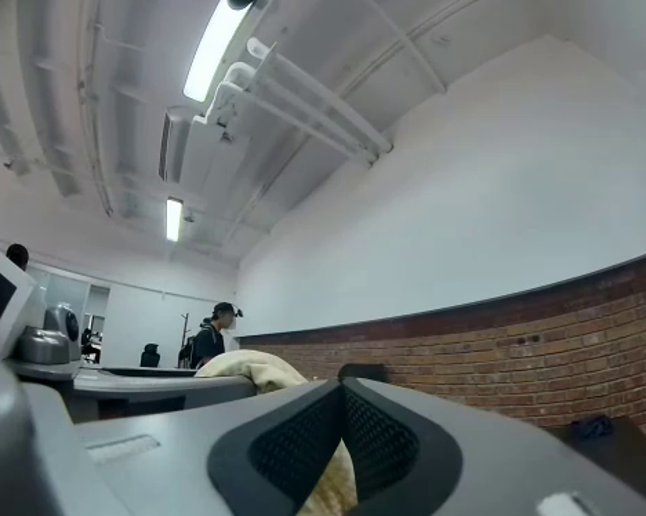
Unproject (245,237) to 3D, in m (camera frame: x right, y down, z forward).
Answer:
(-1.432, -0.377, 3.771)

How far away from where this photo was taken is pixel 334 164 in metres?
2.27

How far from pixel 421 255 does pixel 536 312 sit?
0.71m

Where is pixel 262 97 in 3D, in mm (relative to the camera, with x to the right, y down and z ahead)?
(-544, -1399, 1584)

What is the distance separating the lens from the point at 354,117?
1.45 metres

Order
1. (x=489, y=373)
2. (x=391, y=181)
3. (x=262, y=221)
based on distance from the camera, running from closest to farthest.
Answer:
(x=489, y=373) < (x=391, y=181) < (x=262, y=221)

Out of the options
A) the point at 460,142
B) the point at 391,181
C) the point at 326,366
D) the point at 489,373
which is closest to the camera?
the point at 489,373

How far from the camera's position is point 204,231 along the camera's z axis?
3.65 meters

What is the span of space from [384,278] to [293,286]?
4.193 feet

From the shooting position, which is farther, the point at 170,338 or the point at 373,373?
the point at 170,338

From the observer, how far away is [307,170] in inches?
93.18

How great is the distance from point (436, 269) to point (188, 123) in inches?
86.25

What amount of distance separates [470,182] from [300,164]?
1.79 meters

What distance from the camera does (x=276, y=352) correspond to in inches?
102.89

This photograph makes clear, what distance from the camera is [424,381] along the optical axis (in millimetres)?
1047

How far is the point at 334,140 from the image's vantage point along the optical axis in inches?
64.75

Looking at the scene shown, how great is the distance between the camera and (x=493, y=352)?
0.80m

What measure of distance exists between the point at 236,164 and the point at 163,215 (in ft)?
7.91

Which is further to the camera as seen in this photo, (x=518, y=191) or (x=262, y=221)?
(x=262, y=221)

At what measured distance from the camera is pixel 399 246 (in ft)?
4.45

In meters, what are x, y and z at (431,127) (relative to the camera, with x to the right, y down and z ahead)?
(0.808, -1.033, 1.364)

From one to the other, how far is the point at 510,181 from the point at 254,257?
3.76 m

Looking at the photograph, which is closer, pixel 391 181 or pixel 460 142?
pixel 460 142
